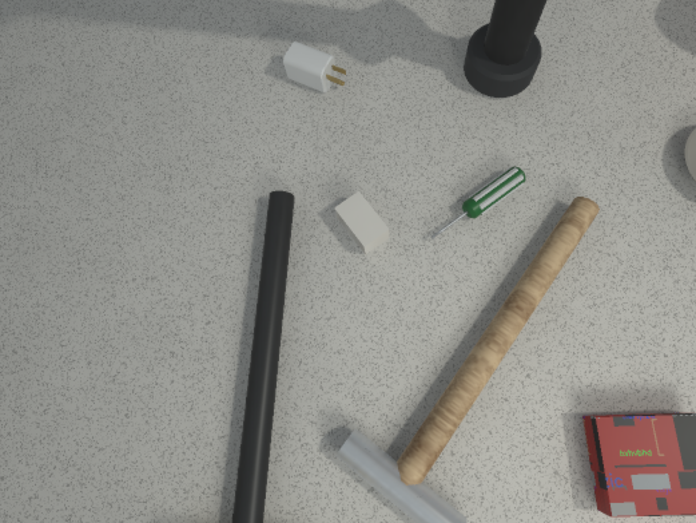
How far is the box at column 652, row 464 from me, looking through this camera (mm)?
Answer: 361 millimeters
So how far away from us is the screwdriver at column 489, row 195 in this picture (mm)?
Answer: 441 millimeters
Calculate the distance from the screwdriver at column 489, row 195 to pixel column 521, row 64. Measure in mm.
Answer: 140 millimeters
